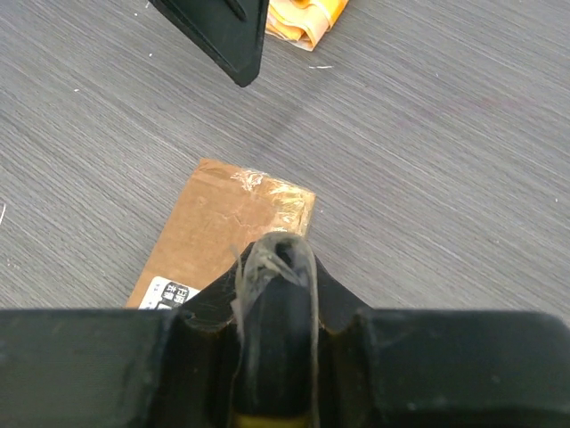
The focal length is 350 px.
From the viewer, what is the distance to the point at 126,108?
0.300 m

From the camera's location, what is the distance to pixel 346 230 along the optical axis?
270mm

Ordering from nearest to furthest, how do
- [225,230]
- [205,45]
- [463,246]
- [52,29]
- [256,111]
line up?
[205,45], [225,230], [463,246], [256,111], [52,29]

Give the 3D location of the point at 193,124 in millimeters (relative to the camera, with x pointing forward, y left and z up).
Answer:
(298, 79, 76)

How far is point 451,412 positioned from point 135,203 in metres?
0.274

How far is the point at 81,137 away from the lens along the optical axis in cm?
28.7

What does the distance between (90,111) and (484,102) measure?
1.164 feet

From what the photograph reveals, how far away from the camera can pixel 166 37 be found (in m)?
0.332

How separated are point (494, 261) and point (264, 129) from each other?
8.38 inches

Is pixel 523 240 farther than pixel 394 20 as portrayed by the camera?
No

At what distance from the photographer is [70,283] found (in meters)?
0.244

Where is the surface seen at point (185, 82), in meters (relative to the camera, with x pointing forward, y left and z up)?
(0.313, 0.091, 0.118)

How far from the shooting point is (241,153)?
0.950ft

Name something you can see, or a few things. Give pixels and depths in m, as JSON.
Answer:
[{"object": "express box", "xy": [223, 224], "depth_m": 0.182}]

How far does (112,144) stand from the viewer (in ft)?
0.940

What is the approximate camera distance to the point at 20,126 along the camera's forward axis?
28.8 centimetres

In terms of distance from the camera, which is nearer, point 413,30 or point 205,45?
point 205,45

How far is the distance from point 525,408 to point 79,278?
0.275m
